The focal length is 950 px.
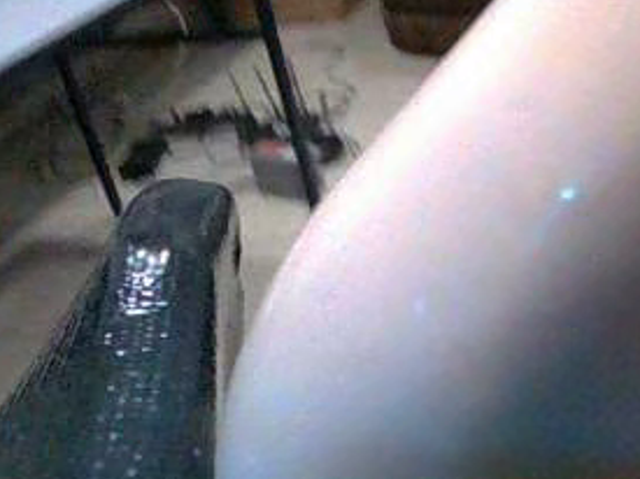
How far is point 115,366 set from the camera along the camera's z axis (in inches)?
2.55

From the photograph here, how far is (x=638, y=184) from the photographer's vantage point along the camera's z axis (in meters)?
0.060

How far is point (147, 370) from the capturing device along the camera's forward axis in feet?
0.213

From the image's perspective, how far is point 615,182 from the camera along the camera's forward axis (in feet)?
0.198

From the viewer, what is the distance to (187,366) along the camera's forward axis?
0.067 m

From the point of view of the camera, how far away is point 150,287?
0.073m
